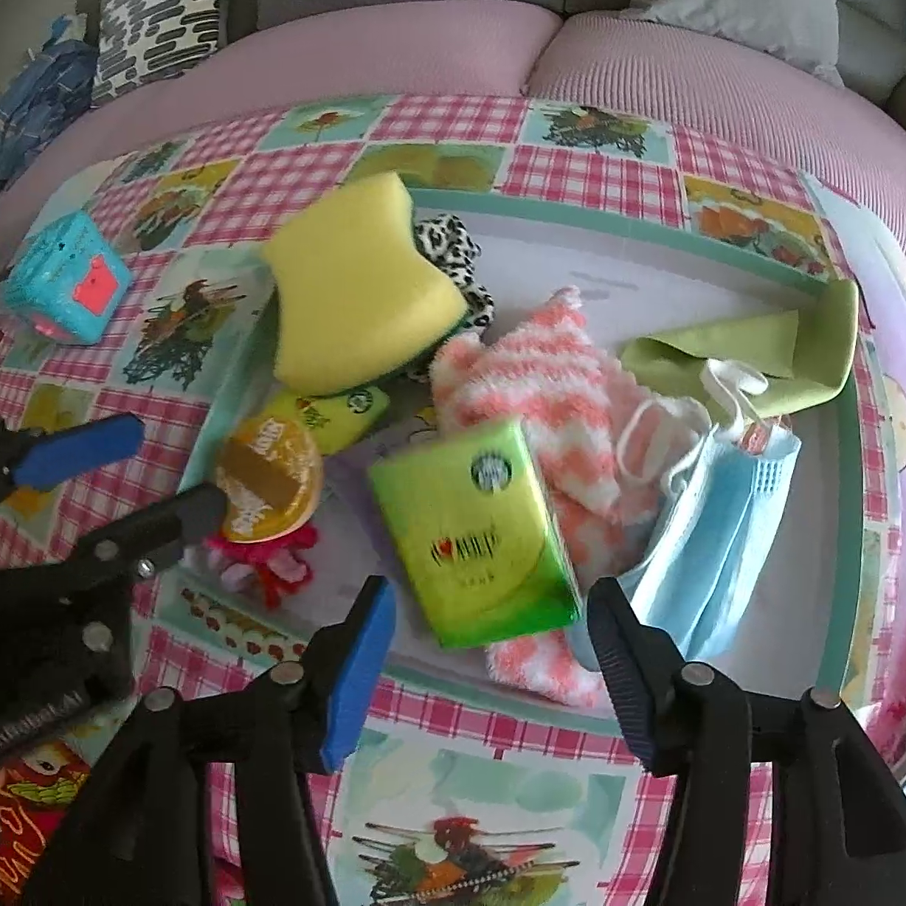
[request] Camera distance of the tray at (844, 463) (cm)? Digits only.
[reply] 16.4
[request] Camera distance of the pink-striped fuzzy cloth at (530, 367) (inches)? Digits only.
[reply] 5.5
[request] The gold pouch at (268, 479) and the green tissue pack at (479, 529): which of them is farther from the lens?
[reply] gold pouch
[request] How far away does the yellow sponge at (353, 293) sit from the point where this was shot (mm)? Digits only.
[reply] 160
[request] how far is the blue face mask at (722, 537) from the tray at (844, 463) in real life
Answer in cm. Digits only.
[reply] 10.8
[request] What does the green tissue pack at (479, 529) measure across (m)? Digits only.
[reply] 0.046
